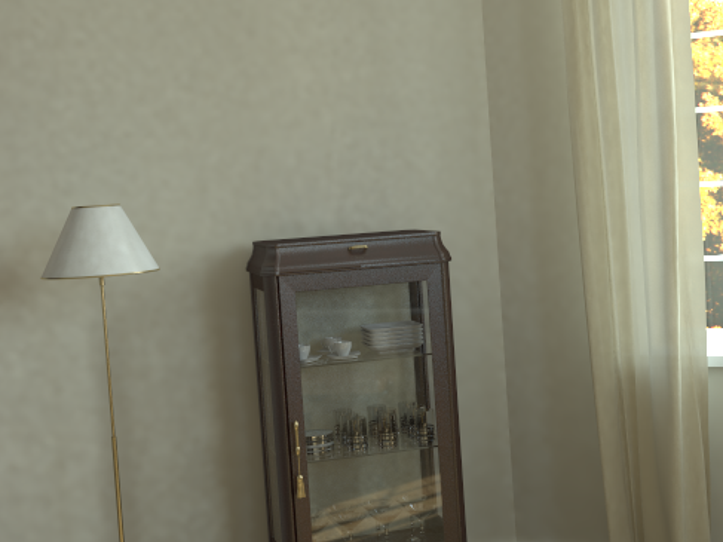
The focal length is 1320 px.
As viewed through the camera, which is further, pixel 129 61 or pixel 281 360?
pixel 129 61

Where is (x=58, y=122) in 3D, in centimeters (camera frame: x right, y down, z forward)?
(-108, -53, 483)

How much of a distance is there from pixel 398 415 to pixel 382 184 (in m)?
0.98

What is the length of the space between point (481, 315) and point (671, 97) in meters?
1.21

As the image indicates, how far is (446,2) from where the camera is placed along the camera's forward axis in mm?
5106

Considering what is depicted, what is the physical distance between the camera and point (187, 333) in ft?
16.3

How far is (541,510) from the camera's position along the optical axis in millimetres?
5199

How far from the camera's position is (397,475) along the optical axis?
4.58 meters

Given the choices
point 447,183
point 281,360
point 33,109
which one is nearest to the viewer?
point 281,360

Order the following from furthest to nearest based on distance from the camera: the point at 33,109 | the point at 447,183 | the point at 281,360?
the point at 447,183 → the point at 33,109 → the point at 281,360

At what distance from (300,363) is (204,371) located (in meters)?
0.62

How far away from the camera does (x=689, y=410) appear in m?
4.62

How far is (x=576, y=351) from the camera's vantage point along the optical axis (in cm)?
505

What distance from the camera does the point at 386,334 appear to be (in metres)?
4.56

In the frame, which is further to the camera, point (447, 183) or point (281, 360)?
point (447, 183)

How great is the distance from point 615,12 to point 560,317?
1190 millimetres

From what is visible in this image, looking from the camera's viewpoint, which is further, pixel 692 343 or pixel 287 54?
pixel 287 54

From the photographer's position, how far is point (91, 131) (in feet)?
15.9

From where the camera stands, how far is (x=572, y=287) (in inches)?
198

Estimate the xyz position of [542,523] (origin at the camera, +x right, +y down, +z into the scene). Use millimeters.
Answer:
(718, 1000, 5200)

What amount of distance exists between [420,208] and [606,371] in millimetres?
971

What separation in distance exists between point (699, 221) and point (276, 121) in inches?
63.7

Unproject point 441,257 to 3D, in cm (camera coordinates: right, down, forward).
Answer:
(28, -5, 458)
